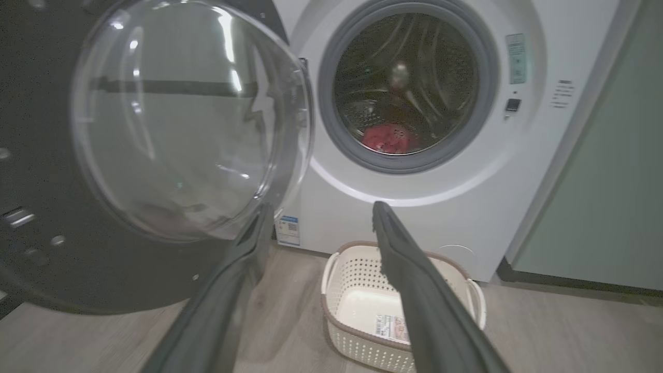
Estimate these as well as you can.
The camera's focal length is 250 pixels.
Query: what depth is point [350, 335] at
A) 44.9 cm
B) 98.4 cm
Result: A) 44.9 cm
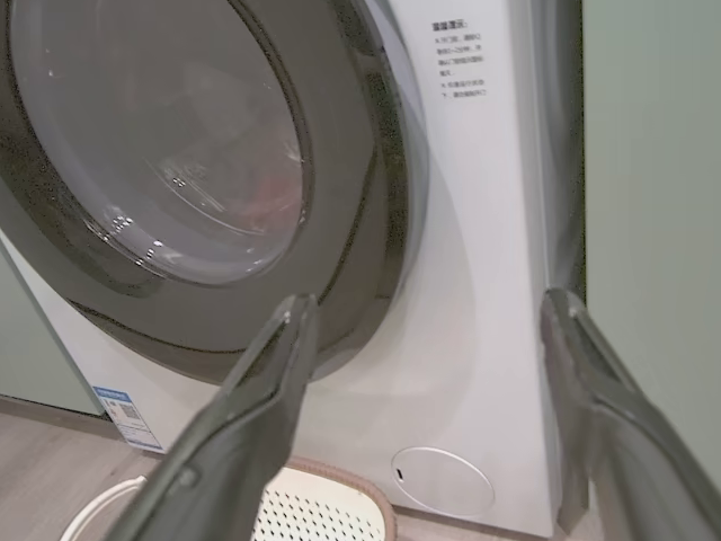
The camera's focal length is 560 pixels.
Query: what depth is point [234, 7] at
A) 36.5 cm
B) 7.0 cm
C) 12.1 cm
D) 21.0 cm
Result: A) 36.5 cm
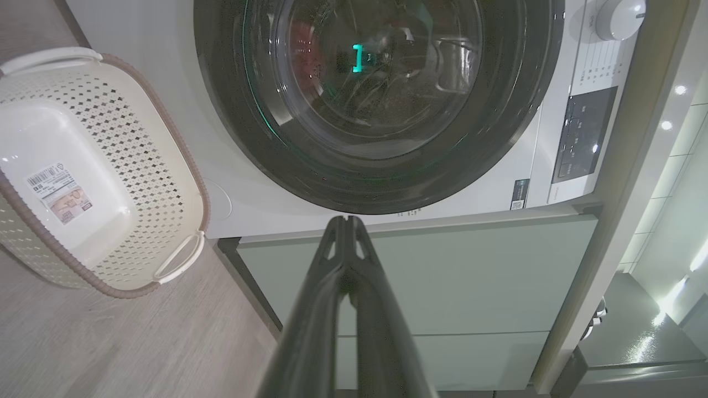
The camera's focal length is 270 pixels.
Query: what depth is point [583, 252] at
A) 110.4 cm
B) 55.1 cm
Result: B) 55.1 cm
